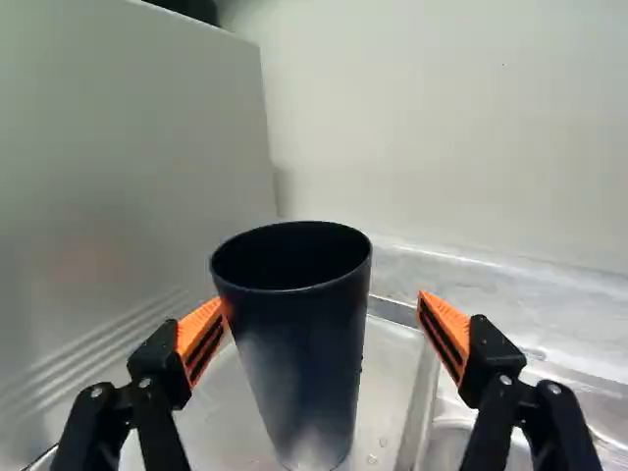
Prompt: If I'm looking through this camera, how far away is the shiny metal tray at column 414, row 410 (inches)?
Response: Close to 8.0 in.

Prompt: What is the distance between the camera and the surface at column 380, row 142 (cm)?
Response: I'd estimate 29.9 cm.

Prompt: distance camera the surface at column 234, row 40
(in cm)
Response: About 22.9 cm.

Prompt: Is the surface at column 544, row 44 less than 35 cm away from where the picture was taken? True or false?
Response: True.

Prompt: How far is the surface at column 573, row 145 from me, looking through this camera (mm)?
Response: 216 mm or so.

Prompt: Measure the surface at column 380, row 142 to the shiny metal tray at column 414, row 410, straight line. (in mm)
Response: About 291 mm.

